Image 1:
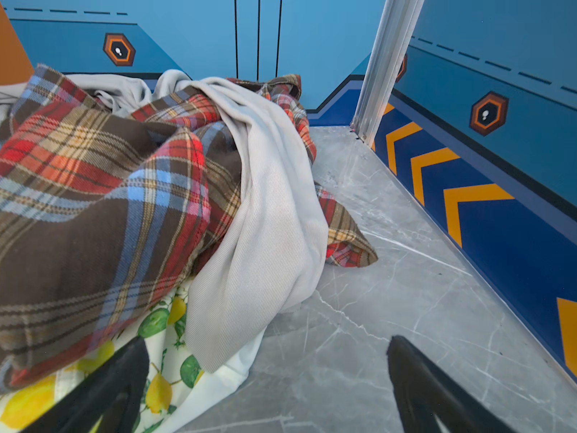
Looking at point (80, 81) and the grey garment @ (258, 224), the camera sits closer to the grey garment @ (258, 224).
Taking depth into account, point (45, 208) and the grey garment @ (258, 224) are 119 millimetres apart.
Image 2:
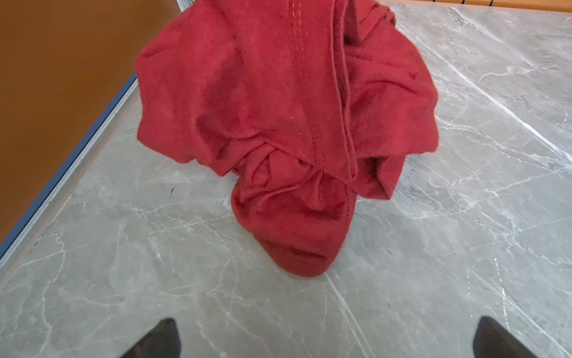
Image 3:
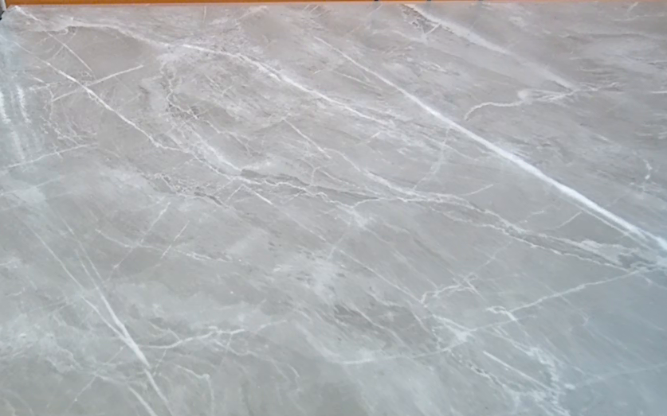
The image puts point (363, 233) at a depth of 251 millimetres.
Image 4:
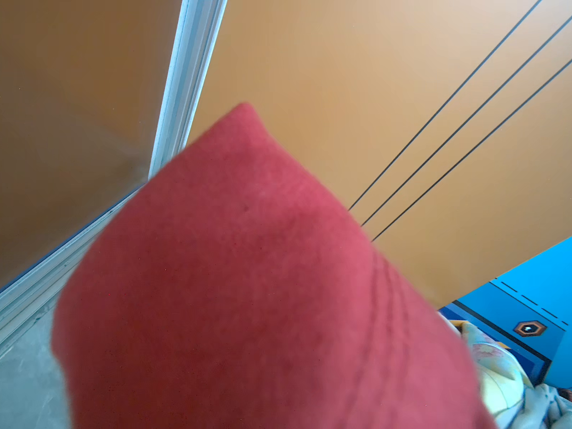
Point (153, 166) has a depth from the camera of 430 millimetres.
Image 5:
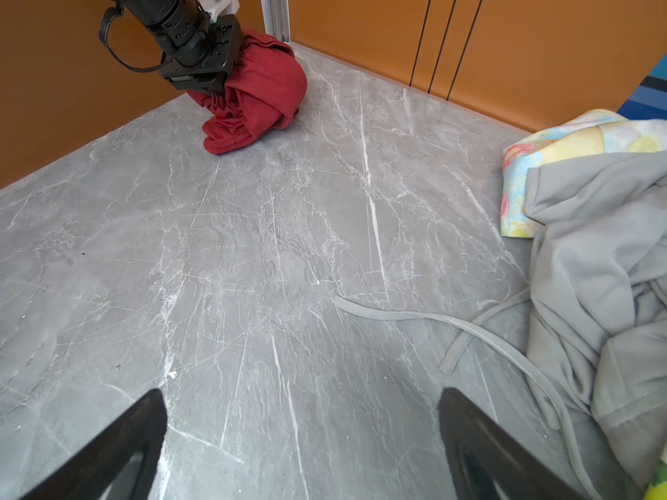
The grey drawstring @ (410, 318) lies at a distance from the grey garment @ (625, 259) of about 157 millimetres.
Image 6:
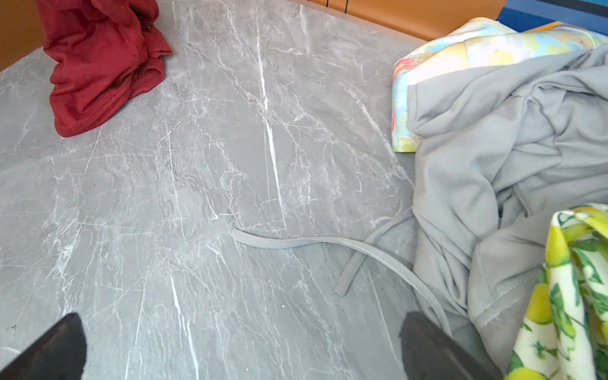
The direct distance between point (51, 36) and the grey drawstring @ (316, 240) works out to 367 millimetres.
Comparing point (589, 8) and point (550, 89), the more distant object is point (589, 8).
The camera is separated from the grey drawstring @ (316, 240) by 315 millimetres.
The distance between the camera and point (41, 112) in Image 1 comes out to 138 millimetres.
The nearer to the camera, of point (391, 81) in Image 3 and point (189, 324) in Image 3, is point (189, 324) in Image 3.
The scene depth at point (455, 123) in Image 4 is 357 millimetres.
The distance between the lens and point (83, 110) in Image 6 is 351 millimetres.
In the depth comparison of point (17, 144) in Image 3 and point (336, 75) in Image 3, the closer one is point (17, 144) in Image 3.
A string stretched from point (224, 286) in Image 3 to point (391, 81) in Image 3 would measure 170 millimetres.
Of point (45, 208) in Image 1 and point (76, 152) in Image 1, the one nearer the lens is point (45, 208) in Image 1.
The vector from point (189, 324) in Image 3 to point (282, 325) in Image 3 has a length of 36 millimetres.
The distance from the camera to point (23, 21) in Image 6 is 450 millimetres.
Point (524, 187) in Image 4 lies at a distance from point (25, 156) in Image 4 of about 609 millimetres.
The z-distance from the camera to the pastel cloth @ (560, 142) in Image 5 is 288 millimetres.
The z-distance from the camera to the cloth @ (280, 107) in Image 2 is 151 millimetres.
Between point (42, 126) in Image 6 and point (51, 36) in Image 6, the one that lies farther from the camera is point (42, 126) in Image 6.
